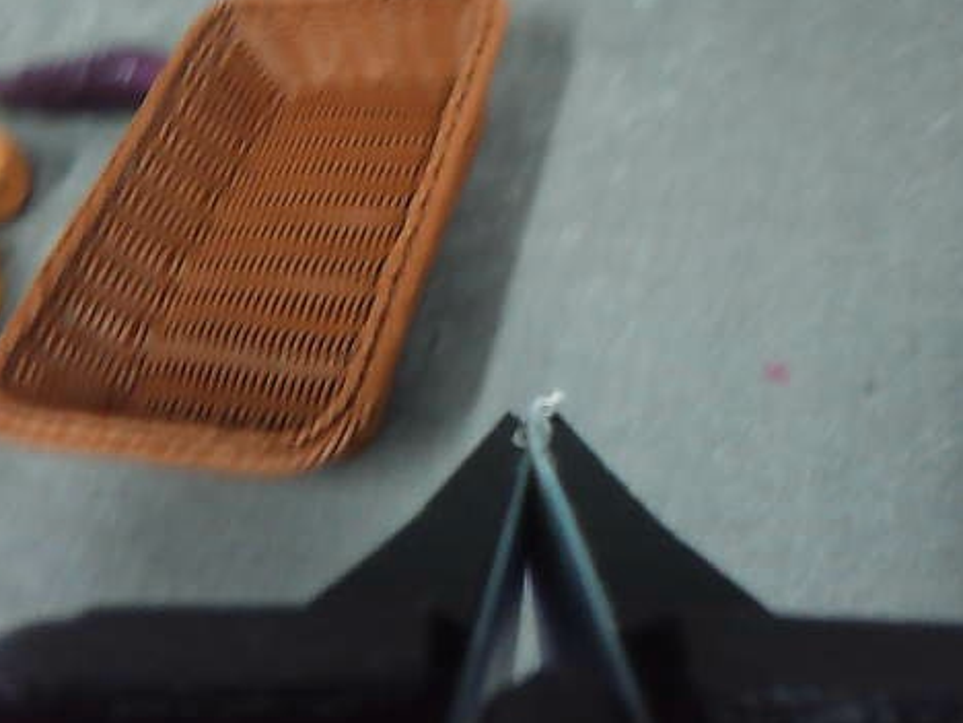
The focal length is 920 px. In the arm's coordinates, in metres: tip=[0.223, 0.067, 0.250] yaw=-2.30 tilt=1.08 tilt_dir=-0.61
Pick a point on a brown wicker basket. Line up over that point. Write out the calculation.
Brown wicker basket: at (212, 318)
Going straight down, the gripper lands: below the image
Offset right in the image ≈ -0.219 m
Offset up in the image ≈ 0.209 m
Image right, in the arm's axes = (cos(yaw), sin(yaw)) = (cos(-2.30), sin(-2.30)) = (-0.666, -0.746)
Image up, in the arm's axes = (-sin(yaw), cos(yaw)) = (0.746, -0.666)
Move = offset right × image right + offset up × image up = -0.219 × (-0.666, -0.746) + 0.209 × (0.746, -0.666) = (0.302, 0.024) m
New position = tip + move = (0.223, 0.067) + (0.302, 0.024) = (0.525, 0.091) m
Distance to move = √(0.302² + 0.024²) = 0.303 m
Lined up to begin with (within 0.02 m)? 0.303 ≥ 0.02, so no
